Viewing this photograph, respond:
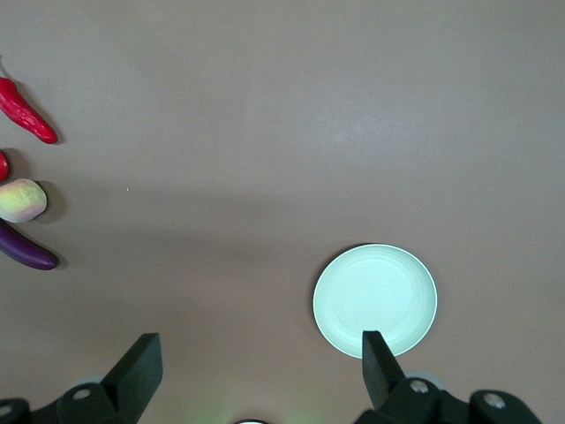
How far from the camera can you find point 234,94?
588 mm

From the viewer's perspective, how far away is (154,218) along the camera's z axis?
63.6 centimetres

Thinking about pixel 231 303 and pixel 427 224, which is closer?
pixel 427 224

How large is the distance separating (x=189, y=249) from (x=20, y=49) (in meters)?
0.459

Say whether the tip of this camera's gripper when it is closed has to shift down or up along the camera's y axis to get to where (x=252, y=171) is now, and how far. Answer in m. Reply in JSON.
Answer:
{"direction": "up", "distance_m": 0.134}

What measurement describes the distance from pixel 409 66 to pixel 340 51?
0.383 ft

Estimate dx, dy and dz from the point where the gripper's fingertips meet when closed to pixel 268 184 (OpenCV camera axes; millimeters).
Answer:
(-17, -112, 448)

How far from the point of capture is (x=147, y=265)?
25.67 inches

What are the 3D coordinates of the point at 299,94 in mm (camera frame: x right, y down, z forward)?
(26, -202, 582)

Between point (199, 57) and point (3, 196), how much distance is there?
0.412 metres

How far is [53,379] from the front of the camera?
70.7cm

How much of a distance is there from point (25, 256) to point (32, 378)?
282 mm

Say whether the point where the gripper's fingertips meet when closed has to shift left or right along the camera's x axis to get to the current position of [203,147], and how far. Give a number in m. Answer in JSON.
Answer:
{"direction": "left", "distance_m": 0.134}

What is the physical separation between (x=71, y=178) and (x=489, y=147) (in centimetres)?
75.2

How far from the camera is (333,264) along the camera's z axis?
0.616m

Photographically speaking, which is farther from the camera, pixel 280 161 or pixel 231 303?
pixel 231 303

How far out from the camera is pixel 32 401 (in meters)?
0.719

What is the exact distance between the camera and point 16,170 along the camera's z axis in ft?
2.086

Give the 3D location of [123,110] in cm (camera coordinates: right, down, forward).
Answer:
(-28.8, -18.3, 60.5)

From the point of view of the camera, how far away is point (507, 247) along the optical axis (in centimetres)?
60.5

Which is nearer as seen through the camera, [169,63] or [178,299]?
[169,63]

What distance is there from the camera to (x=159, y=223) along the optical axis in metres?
0.637

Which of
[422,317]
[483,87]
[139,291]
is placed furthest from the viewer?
[139,291]

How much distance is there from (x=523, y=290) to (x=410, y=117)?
37.6cm

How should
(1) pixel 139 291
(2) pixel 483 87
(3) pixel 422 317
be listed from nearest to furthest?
(2) pixel 483 87 < (3) pixel 422 317 < (1) pixel 139 291

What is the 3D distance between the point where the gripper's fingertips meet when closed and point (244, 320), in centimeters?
52.1

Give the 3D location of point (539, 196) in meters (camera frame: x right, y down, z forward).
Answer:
(0.442, -0.029, 0.586)
